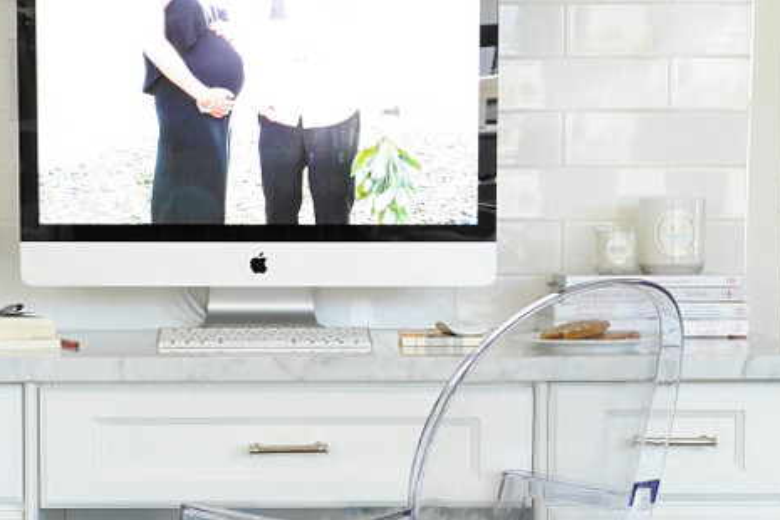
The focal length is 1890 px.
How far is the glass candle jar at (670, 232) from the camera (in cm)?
287.9
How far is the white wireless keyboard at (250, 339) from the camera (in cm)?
264.6
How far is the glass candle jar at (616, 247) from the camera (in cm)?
291.0
